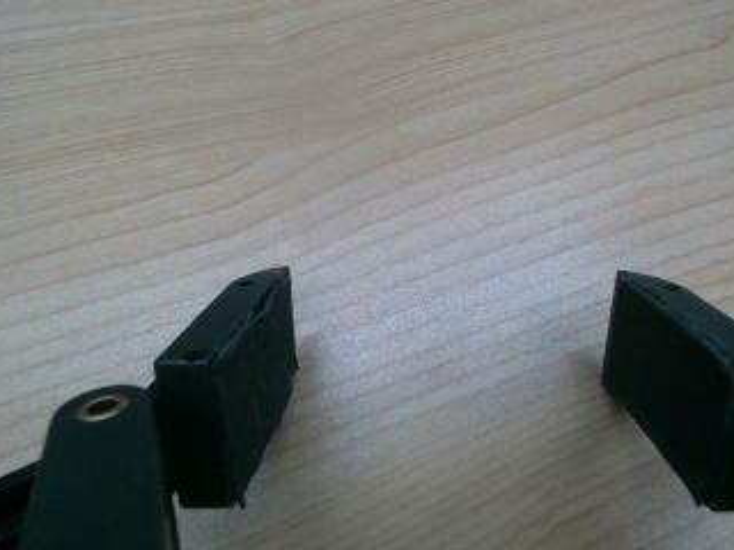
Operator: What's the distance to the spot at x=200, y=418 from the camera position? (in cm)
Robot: I'd estimate 6.5 cm.
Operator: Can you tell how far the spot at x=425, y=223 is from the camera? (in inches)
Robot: Depth: 5.0 in.
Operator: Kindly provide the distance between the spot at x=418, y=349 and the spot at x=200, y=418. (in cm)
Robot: Somewhere around 5.6 cm.
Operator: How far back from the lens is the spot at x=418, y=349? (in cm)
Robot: That's 11.1 cm.
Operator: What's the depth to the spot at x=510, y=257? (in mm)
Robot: The camera is 121 mm from the spot at x=510, y=257.
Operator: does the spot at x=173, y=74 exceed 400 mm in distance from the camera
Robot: No.
